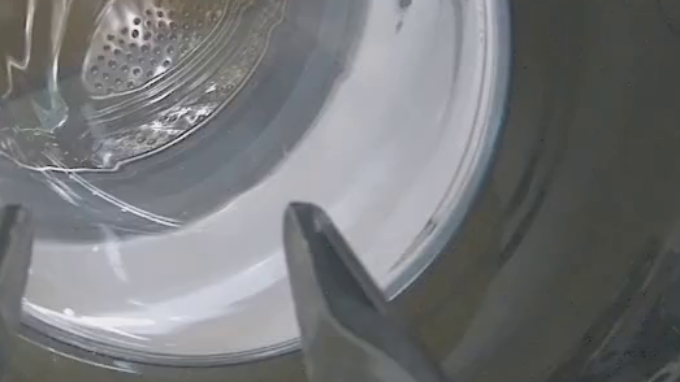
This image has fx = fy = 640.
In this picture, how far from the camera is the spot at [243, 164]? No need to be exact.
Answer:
44 centimetres
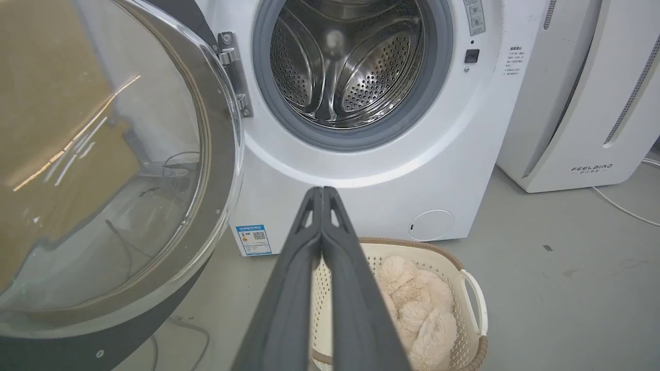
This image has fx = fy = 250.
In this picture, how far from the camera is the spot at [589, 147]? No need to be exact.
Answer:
70 centimetres
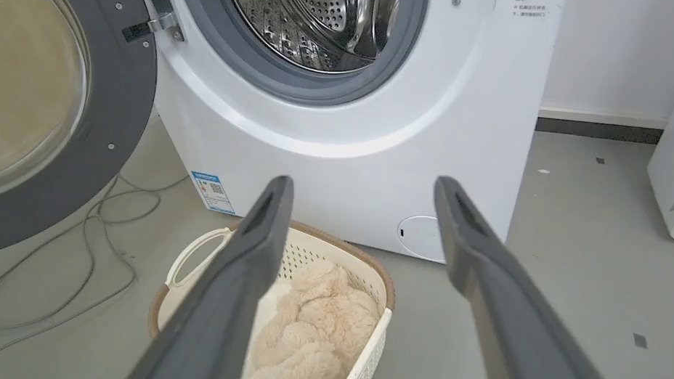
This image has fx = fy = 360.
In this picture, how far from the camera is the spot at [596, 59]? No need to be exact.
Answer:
74 centimetres
